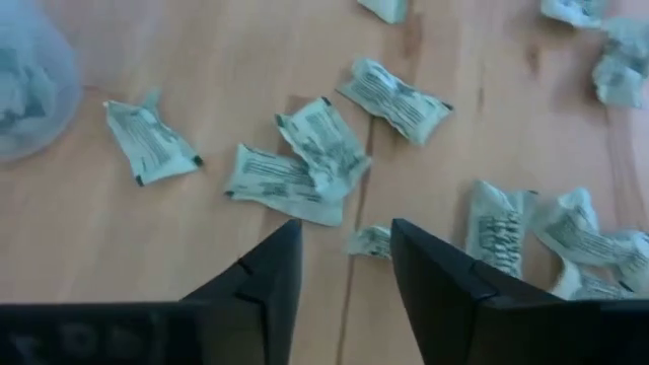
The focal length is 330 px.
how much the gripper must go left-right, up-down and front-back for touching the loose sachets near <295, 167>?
Left: 0.023 m, up: 0.006 m and forward: 0.055 m

